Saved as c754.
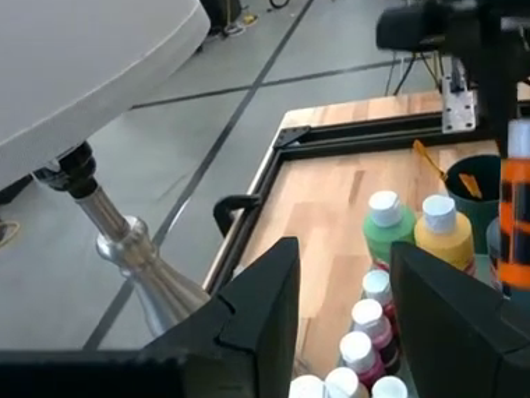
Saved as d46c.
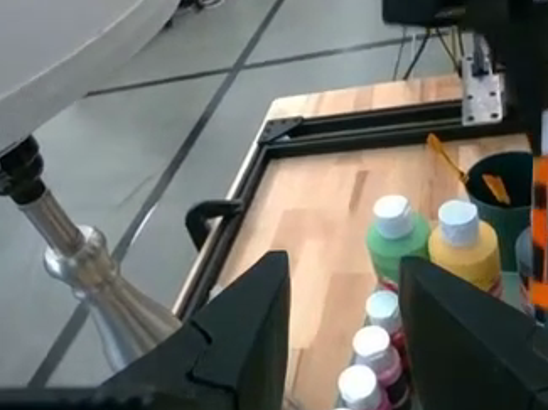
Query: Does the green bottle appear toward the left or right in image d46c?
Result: right
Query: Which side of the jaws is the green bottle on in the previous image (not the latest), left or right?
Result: right
